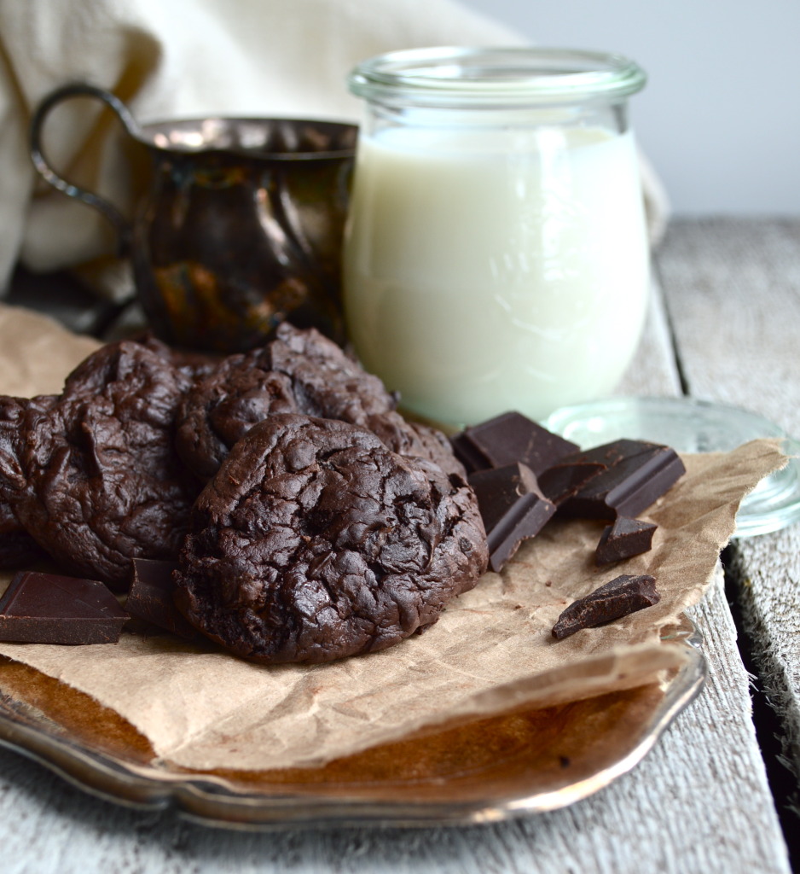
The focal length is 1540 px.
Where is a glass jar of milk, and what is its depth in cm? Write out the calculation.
Position in the image: (496, 229)
Opposite edges: (488, 417), (499, 50)
Apparent span = sqrt((499 - 488)**2 + (417 - 50)**2) = 367 px
Physical span ~ 8.9 cm
Depth = focal length * physical span / apparent span = 1540 * 8.9 / 367 = 37.3 cm
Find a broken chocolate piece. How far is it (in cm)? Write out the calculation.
Position in the image: (626, 485)
Opposite edges: (565, 515), (680, 459)
Apparent span = sqrt((680 - 565)**2 + (515 - 459)**2) = 128 px
Physical span ~ 2.8 cm
Depth = focal length * physical span / apparent span = 1540 * 2.8 / 128 = 33.7 cm
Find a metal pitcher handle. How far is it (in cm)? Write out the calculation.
Position in the image: (60, 179)
Opposite edges: (63, 86), (120, 256)
Apparent span = sqrt((120 - 63)**2 + (256 - 86)**2) = 179 px
Physical span ~ 5.1 cm
Depth = focal length * physical span / apparent span = 1540 * 5.1 / 179 = 43.9 cm
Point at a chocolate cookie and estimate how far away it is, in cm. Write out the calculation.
Position in the image: (325, 545)
Opposite edges: (181, 561), (482, 524)
Apparent span = sqrt((482 - 181)**2 + (561 - 524)**2) = 303 px
Physical span ~ 5.8 cm
Depth = focal length * physical span / apparent span = 1540 * 5.8 / 303 = 29.5 cm
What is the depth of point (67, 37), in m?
0.440
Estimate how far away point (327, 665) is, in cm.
29.5
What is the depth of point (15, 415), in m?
0.318
